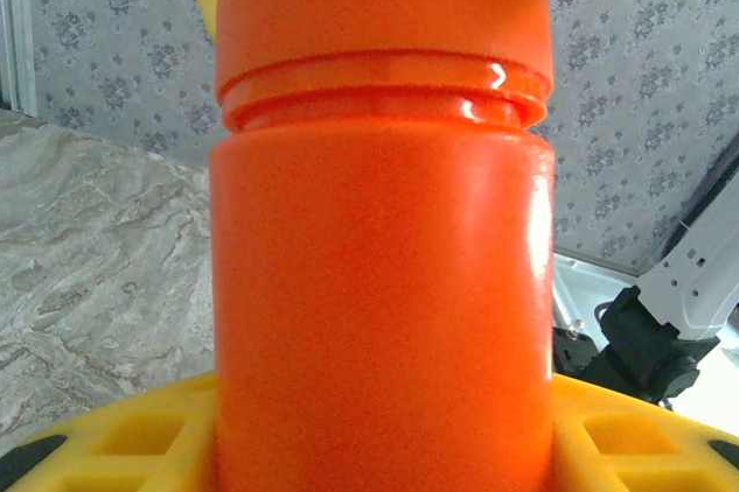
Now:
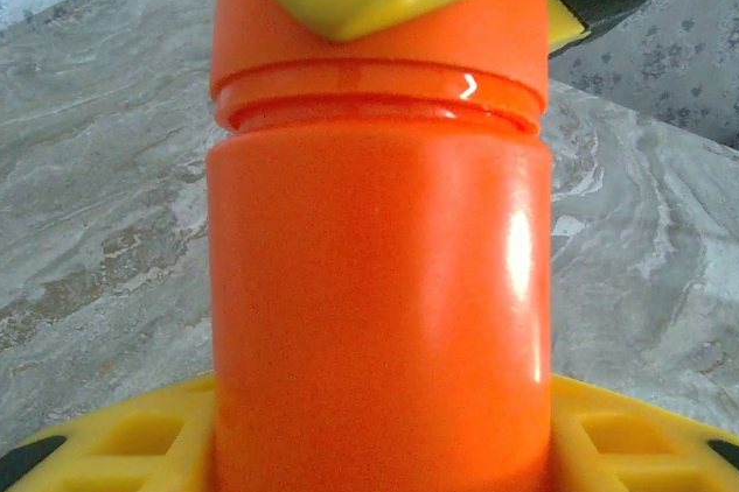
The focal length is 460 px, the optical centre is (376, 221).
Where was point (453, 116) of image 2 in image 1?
moved
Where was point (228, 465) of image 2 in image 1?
on the gripper
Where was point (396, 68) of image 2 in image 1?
moved
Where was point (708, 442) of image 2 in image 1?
on the gripper
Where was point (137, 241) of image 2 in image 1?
out of view
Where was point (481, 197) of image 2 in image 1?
moved
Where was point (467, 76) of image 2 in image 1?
moved
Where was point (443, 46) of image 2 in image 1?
moved
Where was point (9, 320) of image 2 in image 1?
out of view
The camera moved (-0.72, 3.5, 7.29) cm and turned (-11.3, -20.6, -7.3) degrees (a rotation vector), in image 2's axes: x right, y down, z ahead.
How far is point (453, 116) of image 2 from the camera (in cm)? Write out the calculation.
Match in image 1: it moved, so can't triangulate
Estimated depth: about 5.4 cm
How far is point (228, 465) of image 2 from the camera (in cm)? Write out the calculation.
Match in image 1: it moves with the camera, so can't triangulate
Estimated depth: about 5.9 cm
